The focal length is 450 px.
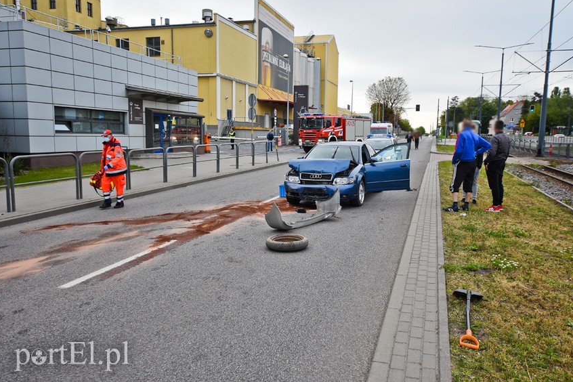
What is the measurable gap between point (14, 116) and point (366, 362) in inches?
733

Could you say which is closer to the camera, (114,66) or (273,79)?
(114,66)

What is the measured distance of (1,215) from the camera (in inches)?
359

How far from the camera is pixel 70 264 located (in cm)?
596

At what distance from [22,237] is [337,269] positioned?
550cm

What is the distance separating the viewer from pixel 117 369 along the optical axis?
10.8 ft

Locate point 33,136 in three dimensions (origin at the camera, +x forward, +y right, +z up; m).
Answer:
(17.72, -9.93, 2.14)

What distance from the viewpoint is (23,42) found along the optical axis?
17.2 metres

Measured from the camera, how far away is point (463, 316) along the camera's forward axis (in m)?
4.19

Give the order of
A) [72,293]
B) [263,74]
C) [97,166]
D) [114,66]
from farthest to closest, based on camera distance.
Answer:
[263,74]
[114,66]
[97,166]
[72,293]

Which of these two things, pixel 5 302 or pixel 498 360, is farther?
pixel 5 302

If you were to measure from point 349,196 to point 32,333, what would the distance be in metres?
7.36

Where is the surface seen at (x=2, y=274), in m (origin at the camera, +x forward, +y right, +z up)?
(5.53, -3.48, -1.02)

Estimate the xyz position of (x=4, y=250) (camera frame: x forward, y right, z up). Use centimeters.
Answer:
(676, -422, -90)

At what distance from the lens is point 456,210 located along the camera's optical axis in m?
9.73

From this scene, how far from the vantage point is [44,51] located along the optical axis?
18.1m

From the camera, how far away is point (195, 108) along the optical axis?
30.2m

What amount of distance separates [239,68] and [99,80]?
2982cm

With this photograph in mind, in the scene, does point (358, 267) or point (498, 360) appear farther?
point (358, 267)

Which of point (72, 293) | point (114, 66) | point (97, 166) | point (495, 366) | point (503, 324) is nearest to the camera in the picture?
point (495, 366)

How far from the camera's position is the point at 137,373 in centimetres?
324

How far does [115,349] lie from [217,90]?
43.5 meters

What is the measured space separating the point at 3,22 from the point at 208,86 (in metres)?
28.8
